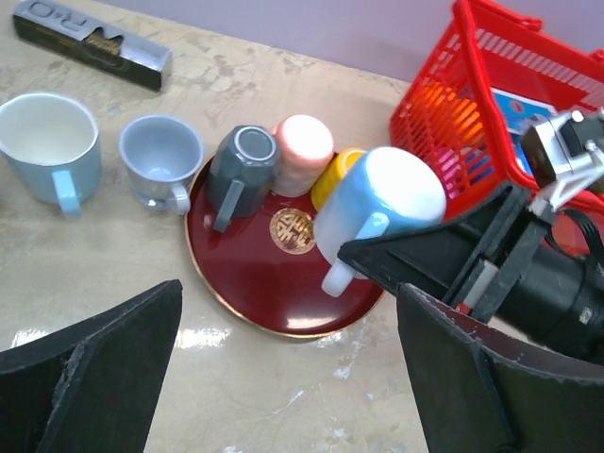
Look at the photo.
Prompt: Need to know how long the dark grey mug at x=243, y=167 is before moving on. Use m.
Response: around 0.134 meters

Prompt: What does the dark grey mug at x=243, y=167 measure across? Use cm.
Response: around 7.5 centimeters

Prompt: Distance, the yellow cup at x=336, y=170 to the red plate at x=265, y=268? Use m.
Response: around 0.160 meters

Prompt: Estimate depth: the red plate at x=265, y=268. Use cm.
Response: around 48.4 centimeters

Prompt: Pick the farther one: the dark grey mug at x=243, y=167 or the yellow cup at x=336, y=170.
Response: the yellow cup

